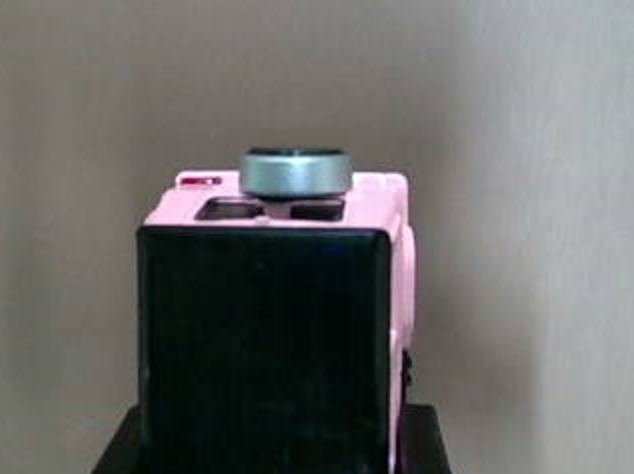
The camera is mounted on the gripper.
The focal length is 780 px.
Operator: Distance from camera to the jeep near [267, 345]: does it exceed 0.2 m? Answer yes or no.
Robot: no
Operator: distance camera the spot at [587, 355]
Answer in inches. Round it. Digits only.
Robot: 7
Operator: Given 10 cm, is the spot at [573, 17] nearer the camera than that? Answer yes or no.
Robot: no
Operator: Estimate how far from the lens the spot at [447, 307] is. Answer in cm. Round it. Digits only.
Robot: 17
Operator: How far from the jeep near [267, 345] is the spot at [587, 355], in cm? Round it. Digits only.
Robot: 8
